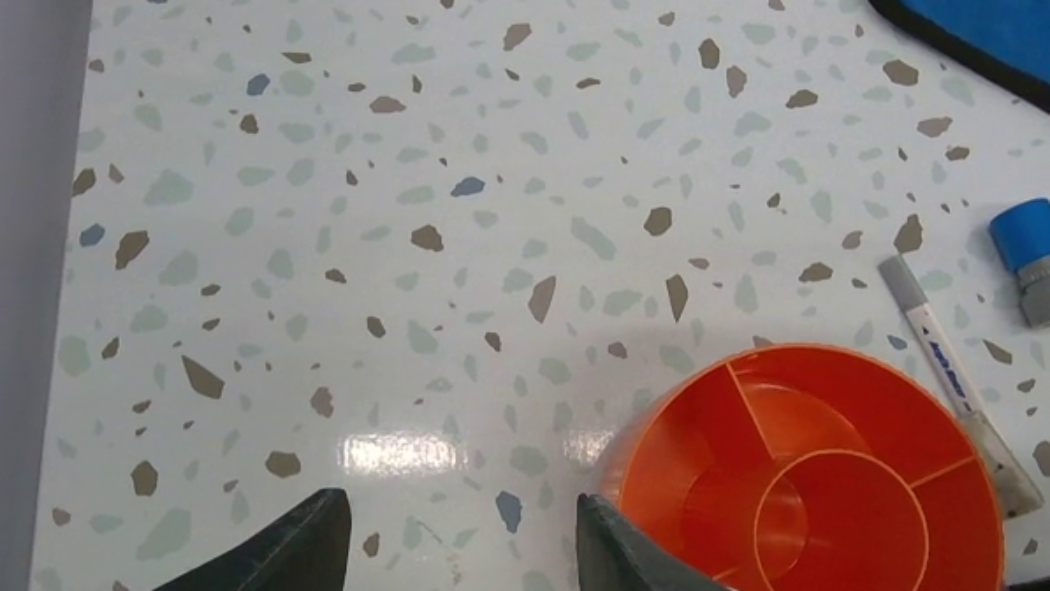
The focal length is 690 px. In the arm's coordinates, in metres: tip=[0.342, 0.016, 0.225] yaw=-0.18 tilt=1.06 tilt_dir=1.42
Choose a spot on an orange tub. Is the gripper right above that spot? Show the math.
Orange tub: at (836, 482)
Going straight down, the gripper lands at: (498, 525)
Offset right in the image ≈ 0.136 m
Offset up in the image ≈ 0.015 m
Image right, in the arm's axes = (cos(yaw), sin(yaw)) = (cos(-0.18), sin(-0.18)) = (0.984, -0.179)
Image up, in the arm's axes = (-sin(yaw), cos(yaw)) = (0.179, 0.984)
Move = offset right * image right + offset up * image up = 0.136 * (0.984, -0.179) + 0.015 * (0.179, 0.984) = (0.137, -0.010) m
Goal = tip + move = (0.342, 0.016) + (0.137, -0.010) = (0.479, 0.006) m
Distance to move = sqrt(0.137^2 + (-0.010)^2) = 0.137 m
Lined up (within 0.02 m)? 0.137 >= 0.02, so no
